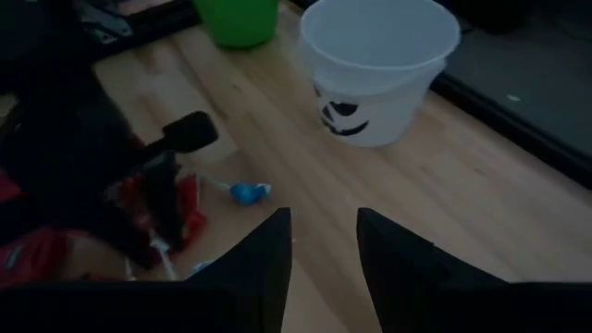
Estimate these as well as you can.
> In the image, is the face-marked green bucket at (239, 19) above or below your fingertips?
above
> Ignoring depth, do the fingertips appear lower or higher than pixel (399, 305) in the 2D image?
higher
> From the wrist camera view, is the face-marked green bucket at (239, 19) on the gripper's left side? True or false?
true
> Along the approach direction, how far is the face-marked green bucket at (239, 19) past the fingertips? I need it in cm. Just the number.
37.4
